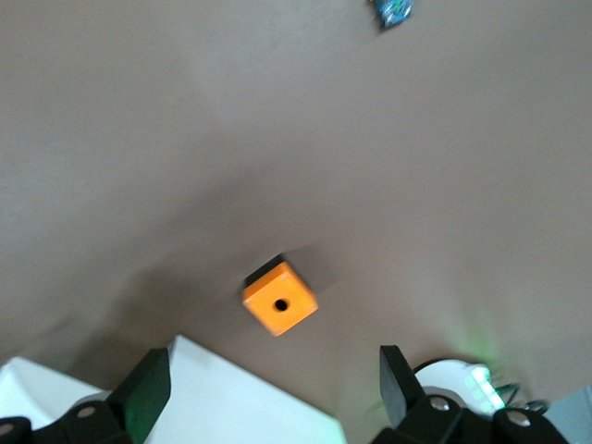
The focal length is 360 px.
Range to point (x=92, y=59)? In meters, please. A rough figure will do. 0.42 meters
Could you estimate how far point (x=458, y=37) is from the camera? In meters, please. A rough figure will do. 0.46 meters
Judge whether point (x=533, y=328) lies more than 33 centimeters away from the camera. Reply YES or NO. YES
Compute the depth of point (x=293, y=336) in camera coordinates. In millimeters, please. 597 millimeters
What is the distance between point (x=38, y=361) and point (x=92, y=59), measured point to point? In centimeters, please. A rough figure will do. 46 centimeters
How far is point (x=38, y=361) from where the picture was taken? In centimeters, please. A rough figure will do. 55 centimeters
